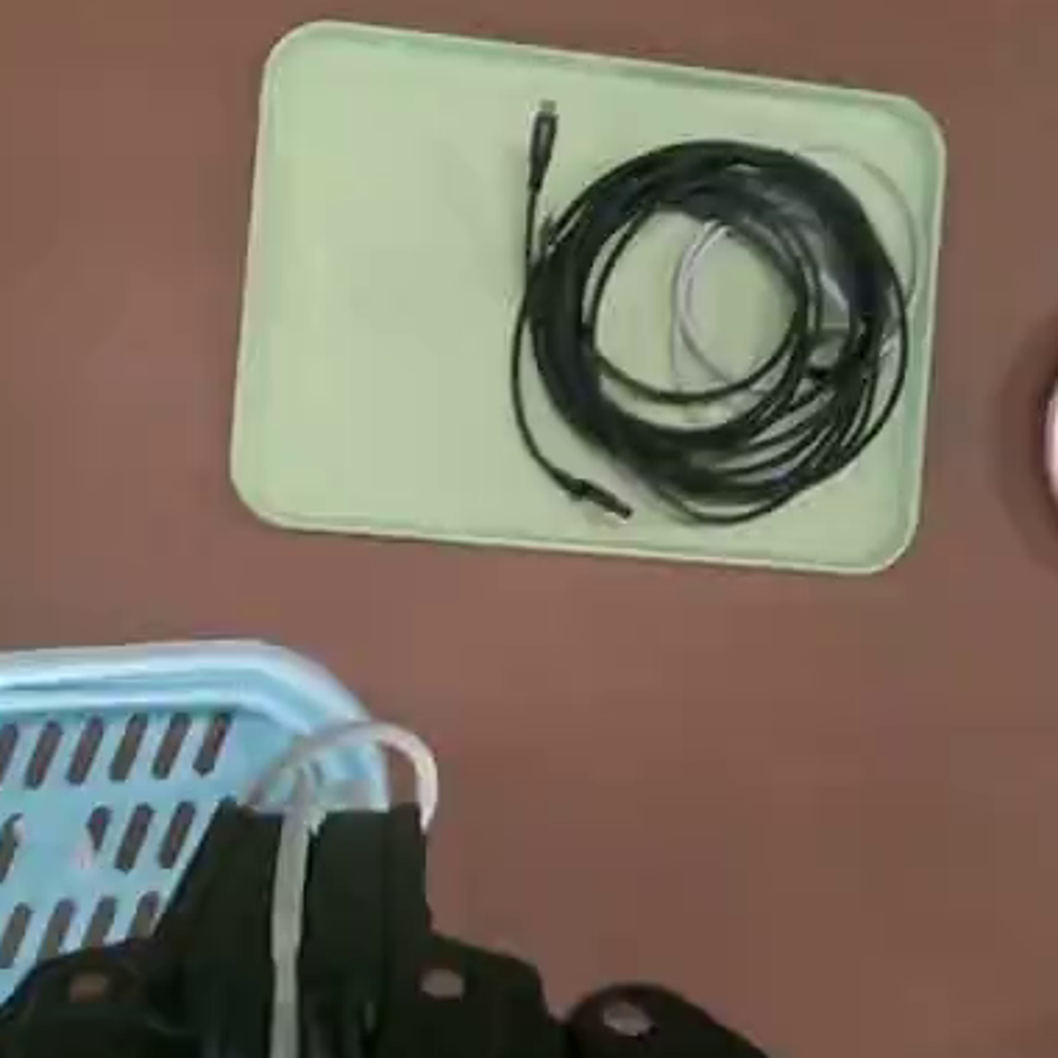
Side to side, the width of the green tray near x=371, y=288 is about 27.1 centimetres.
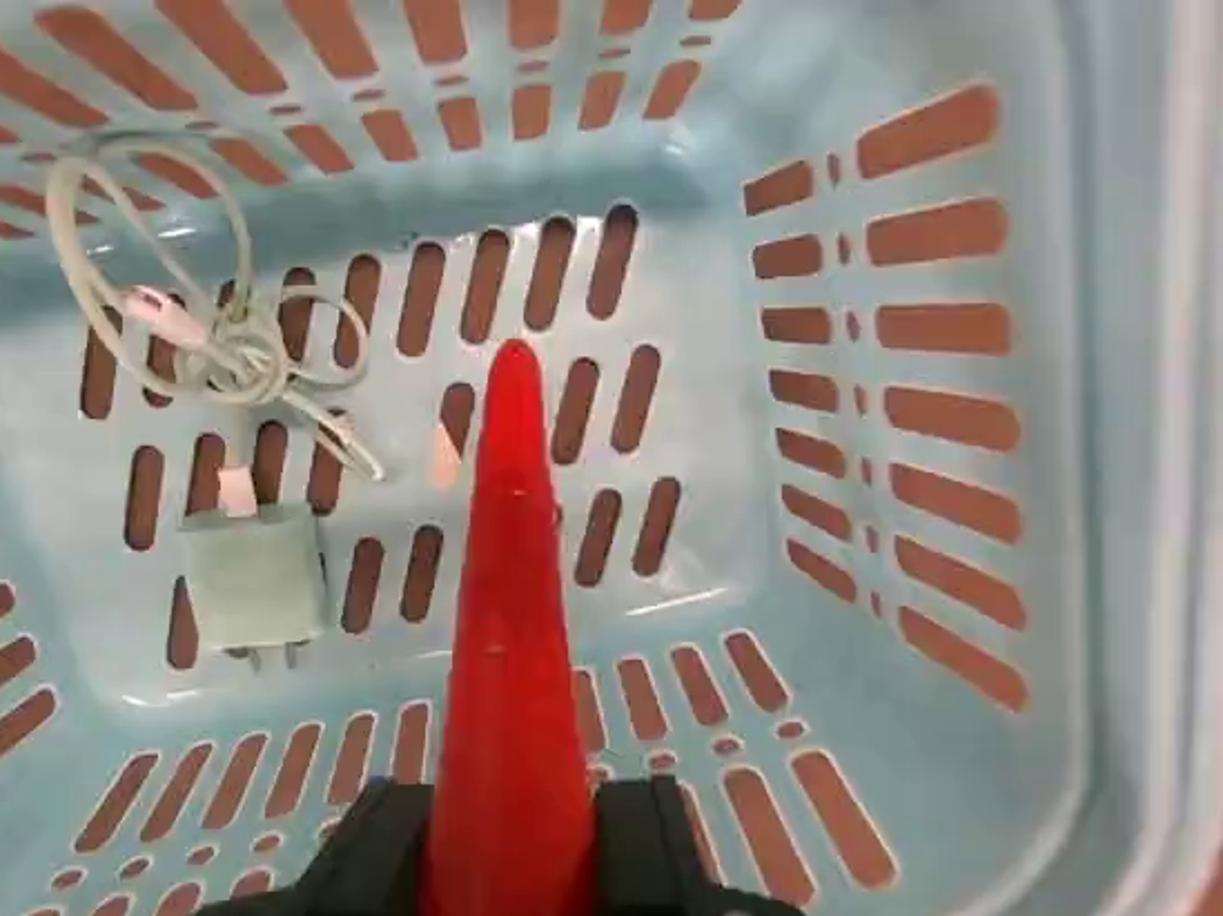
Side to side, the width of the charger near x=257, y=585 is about 4.4 centimetres.
